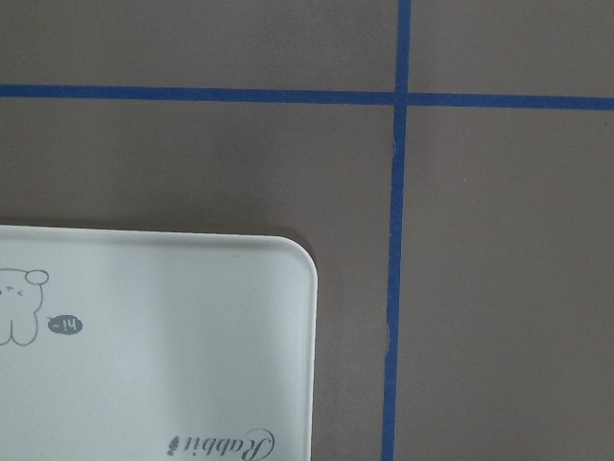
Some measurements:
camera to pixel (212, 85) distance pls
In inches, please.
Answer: 13.9 in
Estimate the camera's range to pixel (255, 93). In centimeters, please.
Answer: 35.3 cm
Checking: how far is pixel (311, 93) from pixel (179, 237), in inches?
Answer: 6.1 in
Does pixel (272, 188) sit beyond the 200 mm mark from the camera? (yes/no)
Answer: yes
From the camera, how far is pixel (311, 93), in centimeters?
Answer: 35.2 cm
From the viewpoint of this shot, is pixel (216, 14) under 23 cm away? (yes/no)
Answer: no
